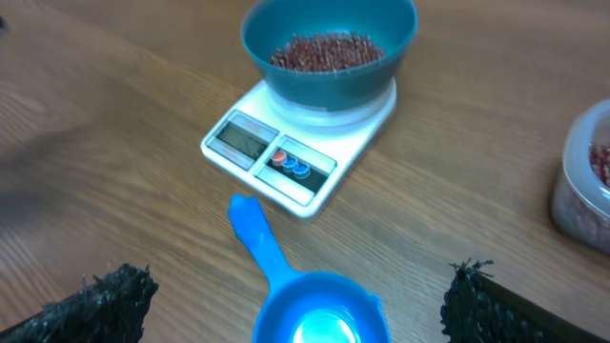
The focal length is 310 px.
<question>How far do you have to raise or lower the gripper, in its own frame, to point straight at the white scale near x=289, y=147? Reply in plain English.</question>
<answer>The gripper's vertical error to the white scale near x=289, y=147, expressed in its own frame, is 40 millimeters down.</answer>
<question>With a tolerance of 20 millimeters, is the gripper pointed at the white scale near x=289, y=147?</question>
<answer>no</answer>
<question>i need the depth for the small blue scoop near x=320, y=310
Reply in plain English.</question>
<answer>228 millimeters, roughly.</answer>
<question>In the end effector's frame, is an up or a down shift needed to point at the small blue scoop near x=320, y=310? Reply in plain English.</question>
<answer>In the tool frame, the vertical direction toward the small blue scoop near x=320, y=310 is down.</answer>
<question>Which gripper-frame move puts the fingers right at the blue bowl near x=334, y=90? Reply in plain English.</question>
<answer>The blue bowl near x=334, y=90 is 26 millimeters right, 22 millimeters up and 200 millimeters forward.</answer>
